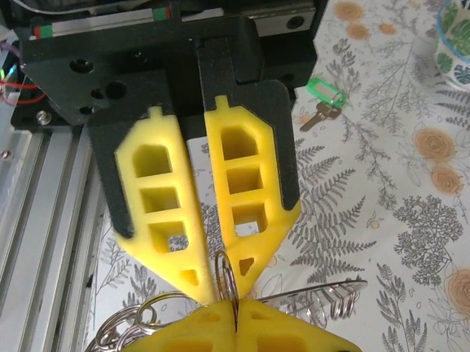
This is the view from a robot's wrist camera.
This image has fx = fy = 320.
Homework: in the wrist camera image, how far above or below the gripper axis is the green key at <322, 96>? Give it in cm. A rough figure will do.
Up by 2 cm
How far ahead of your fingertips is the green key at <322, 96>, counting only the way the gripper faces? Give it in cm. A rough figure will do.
29 cm
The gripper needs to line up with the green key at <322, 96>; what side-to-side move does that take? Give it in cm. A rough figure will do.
Right by 10 cm
